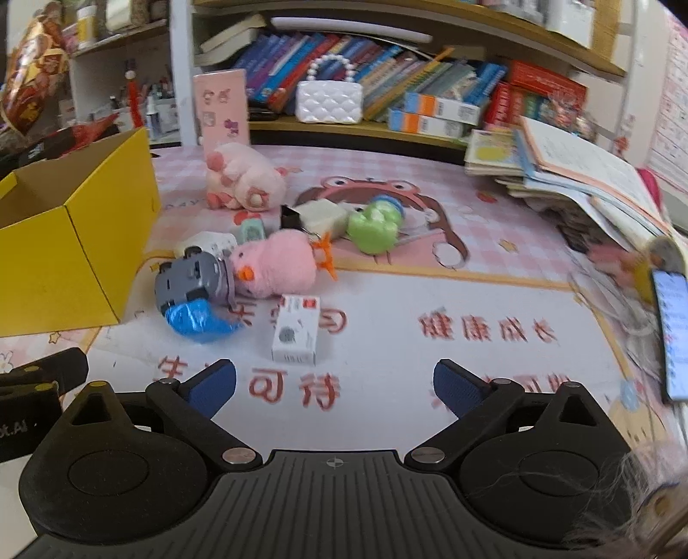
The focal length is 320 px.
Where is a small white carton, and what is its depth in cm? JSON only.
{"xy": [297, 329], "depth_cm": 23.0}
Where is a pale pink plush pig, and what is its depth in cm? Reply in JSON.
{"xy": [240, 181], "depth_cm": 34.8}
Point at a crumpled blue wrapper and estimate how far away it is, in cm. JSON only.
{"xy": [195, 320], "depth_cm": 20.3}
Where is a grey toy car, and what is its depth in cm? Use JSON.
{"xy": [193, 278], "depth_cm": 22.1}
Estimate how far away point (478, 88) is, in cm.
53.6
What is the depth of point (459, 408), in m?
0.106
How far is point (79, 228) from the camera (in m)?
0.177
